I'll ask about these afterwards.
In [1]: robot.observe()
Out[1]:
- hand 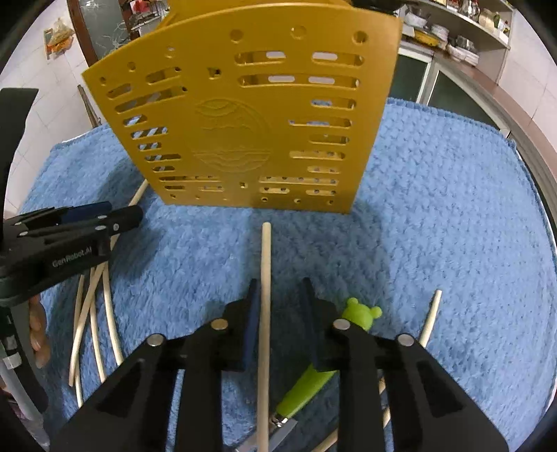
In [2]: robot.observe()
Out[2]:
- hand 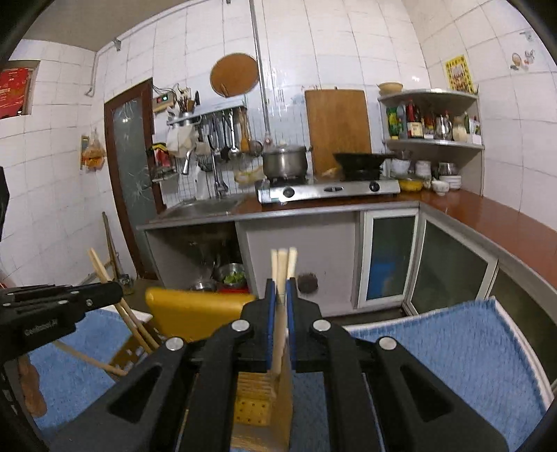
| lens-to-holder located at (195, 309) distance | 156 mm |
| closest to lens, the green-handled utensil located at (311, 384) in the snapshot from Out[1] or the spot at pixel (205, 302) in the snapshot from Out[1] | the green-handled utensil located at (311, 384) in the snapshot from Out[1] |
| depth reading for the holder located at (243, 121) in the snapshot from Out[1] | 97 mm |
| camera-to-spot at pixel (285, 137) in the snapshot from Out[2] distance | 1382 mm |
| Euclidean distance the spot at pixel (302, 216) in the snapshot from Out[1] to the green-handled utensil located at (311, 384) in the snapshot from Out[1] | 112 mm |
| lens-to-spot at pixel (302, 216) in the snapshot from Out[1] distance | 155 mm |
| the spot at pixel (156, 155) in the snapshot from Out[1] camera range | 124 mm |
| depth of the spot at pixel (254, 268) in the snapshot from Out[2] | 1148 mm |
